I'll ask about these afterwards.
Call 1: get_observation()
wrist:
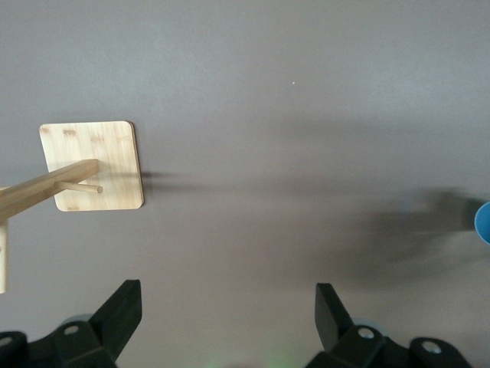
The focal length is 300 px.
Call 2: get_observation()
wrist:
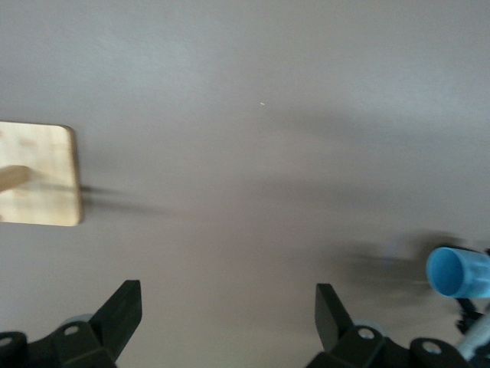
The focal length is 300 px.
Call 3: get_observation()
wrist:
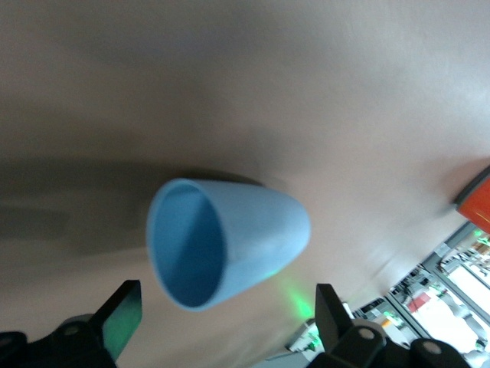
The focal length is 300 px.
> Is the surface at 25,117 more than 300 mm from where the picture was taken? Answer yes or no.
No
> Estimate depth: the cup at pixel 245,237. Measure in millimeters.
I'd say 164 mm.
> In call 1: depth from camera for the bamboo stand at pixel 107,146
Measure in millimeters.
It's 515 mm away.
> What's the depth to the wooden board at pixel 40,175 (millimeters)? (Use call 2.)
I'd say 448 mm.
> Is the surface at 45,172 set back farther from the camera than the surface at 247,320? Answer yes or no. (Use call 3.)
No
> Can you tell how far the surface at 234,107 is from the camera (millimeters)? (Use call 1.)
Roughly 509 mm from the viewpoint.
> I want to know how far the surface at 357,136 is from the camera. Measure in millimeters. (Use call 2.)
Around 442 mm.
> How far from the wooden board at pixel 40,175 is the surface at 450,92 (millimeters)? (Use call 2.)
That's roughly 620 mm.
